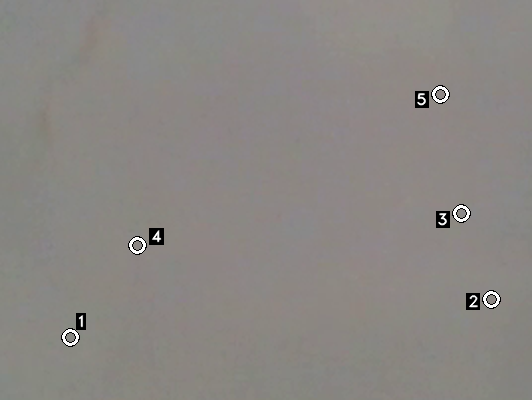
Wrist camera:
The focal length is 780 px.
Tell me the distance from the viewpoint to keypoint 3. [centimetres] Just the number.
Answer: 21.0
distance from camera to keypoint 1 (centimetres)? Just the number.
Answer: 21.9
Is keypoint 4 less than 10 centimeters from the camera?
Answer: Nope
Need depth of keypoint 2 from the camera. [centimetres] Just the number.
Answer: 19.5
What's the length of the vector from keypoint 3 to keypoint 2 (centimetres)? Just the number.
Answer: 2.6
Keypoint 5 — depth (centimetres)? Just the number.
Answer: 23.3
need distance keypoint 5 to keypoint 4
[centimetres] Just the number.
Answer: 10.0
